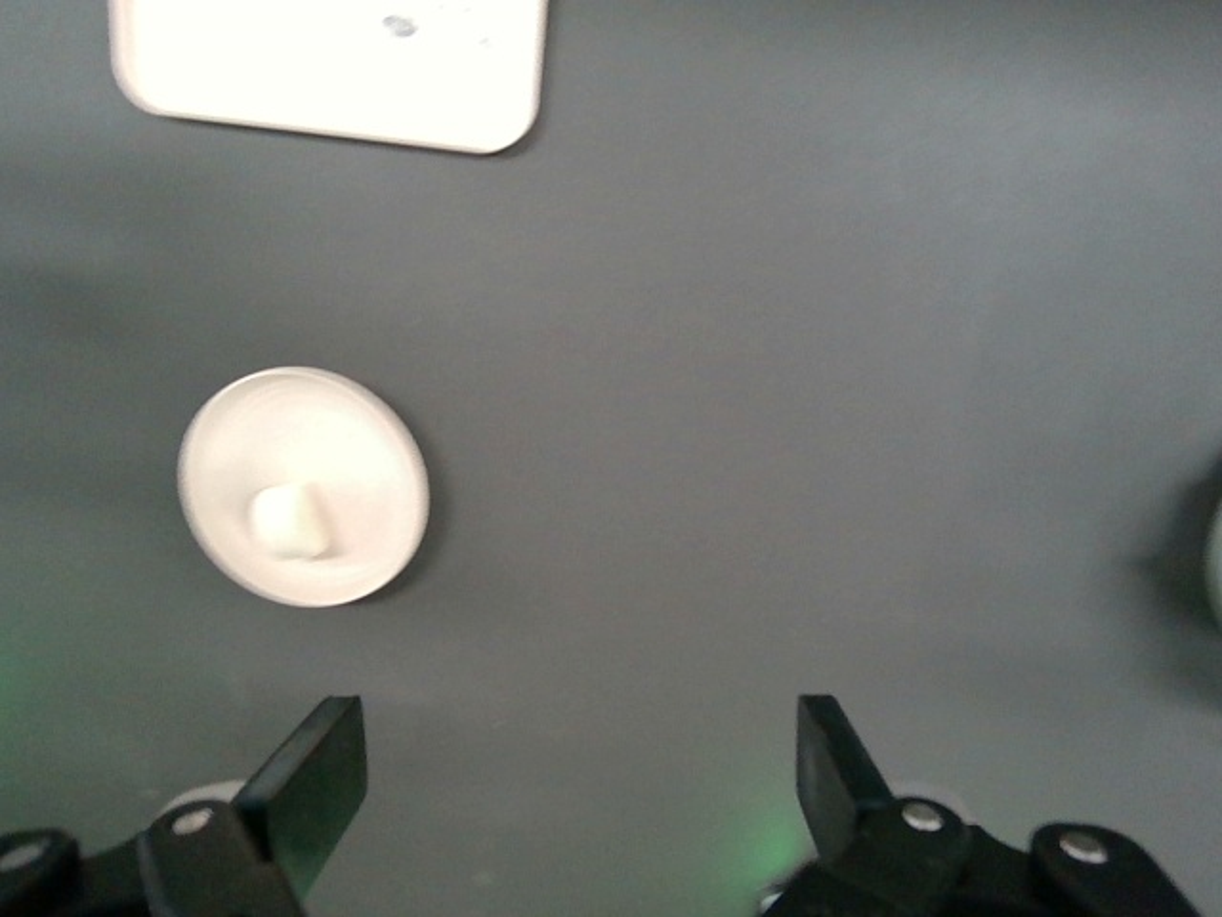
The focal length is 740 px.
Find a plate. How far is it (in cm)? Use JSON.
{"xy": [375, 459], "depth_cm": 59.7}
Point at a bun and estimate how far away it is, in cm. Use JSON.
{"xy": [287, 518], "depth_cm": 58.3}
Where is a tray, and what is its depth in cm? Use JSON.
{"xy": [327, 69], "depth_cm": 53.3}
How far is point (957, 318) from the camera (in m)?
0.56
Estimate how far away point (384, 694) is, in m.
0.66
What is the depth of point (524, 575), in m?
0.62
